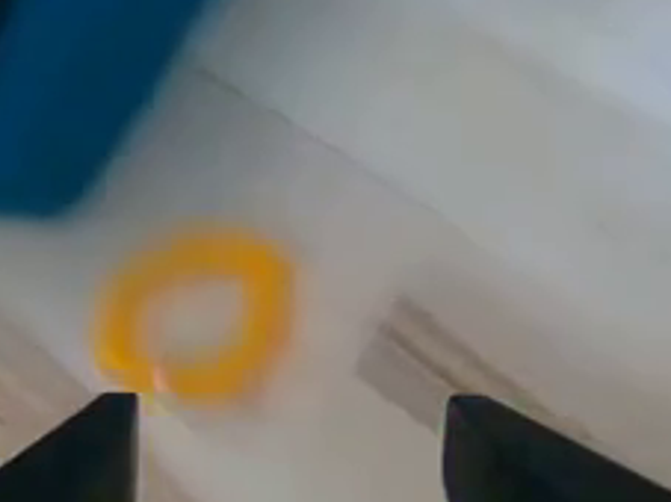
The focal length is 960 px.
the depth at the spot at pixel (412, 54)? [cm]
25.4
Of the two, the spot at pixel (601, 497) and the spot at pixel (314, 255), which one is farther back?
spot at pixel (314, 255)
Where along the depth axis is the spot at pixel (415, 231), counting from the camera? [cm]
24.6
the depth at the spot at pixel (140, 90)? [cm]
27.0
